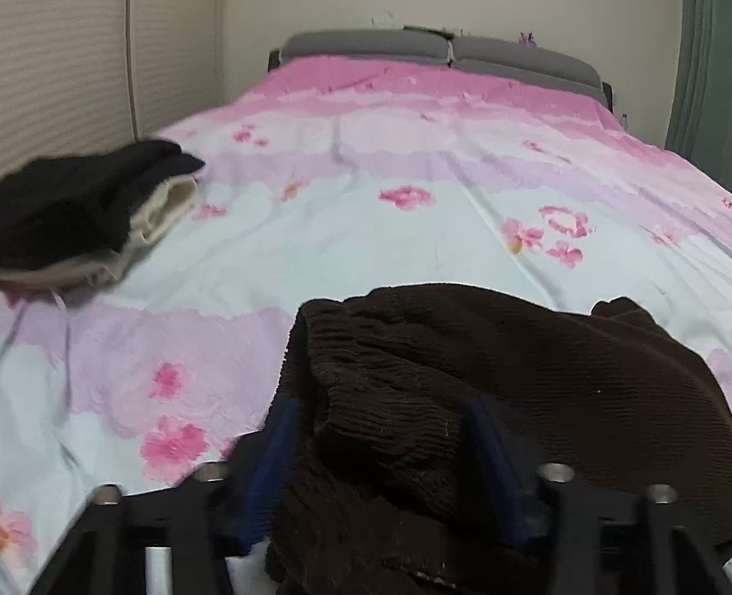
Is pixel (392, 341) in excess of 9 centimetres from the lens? yes
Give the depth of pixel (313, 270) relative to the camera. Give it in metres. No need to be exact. I'd say 0.33 metres.
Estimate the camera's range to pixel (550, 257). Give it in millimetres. Approximately 352 millimetres.
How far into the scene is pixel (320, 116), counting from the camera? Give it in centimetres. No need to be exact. That's 78 centimetres.
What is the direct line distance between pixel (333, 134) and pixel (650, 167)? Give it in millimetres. My estimate is 751 millimetres.
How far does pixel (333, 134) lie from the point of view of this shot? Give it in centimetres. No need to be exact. Somewhere near 64 centimetres.
